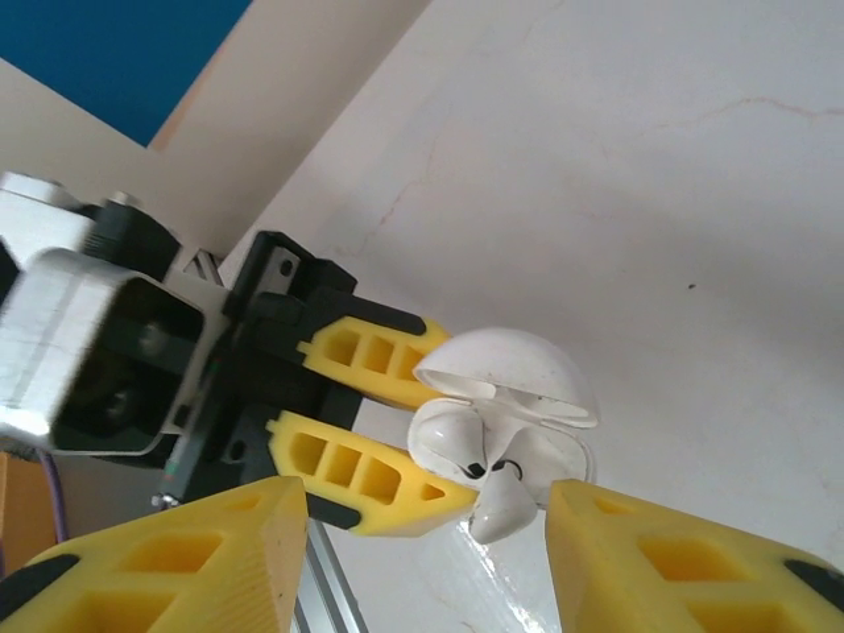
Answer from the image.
Q1. Answer down or up: on screen, which way is the earbud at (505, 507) from the lid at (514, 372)?
A1. down

Q2. Gripper fixed: must the earbud move left to align with it? Reply YES or NO.
A2. YES

Q3. Tell me if the fingertips are on the left or right side of the lid as seen in the image.
A3. left

Q4. Does a forward move of 3.2 cm take the gripper's fingertips past the earbud? Reply YES or NO.
A4. YES

